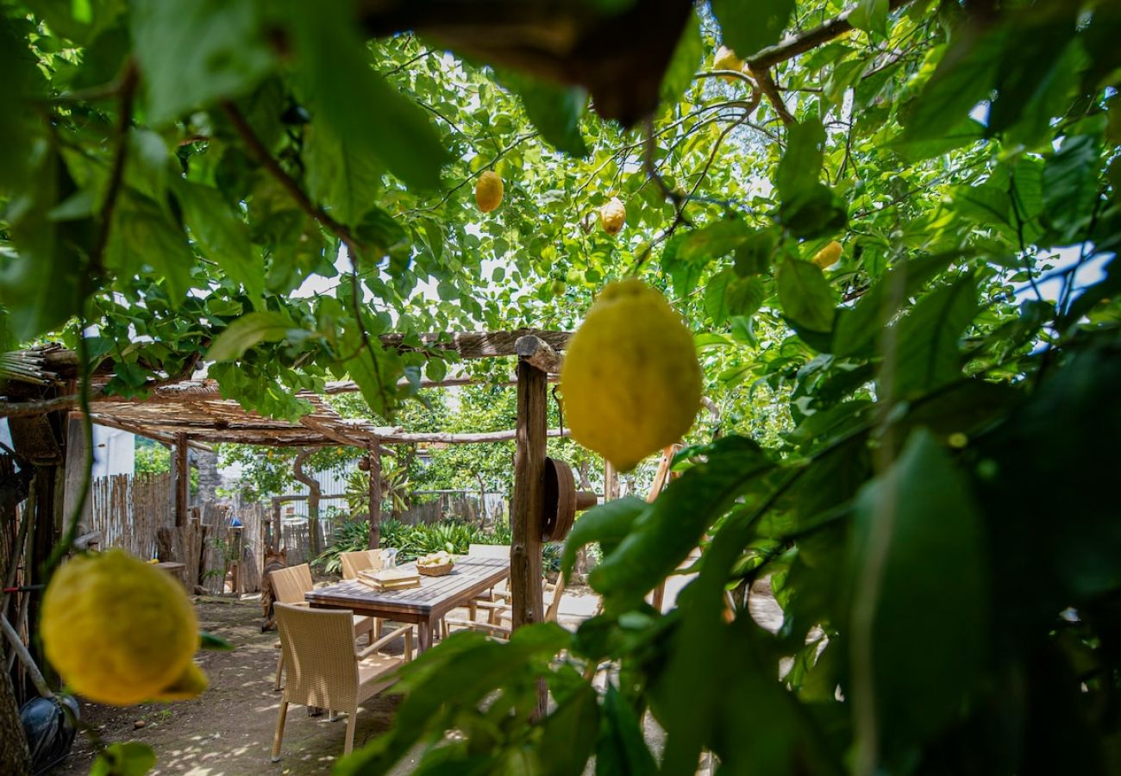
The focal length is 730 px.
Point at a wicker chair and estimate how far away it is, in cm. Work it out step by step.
Pixel: (331, 665)
Opposite edges: (284, 668), (411, 657)
Span in the image = sqrt((411 - 284)^2 + (668 - 657)^2) = 127 px
Physical span ≈ 74.6 cm
Distance from the camera = focal length * physical span / span in the image = 730 * 74.6 / 127 = 428.8 cm
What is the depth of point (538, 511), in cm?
325.1
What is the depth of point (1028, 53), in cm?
96.3
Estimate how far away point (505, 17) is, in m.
0.720
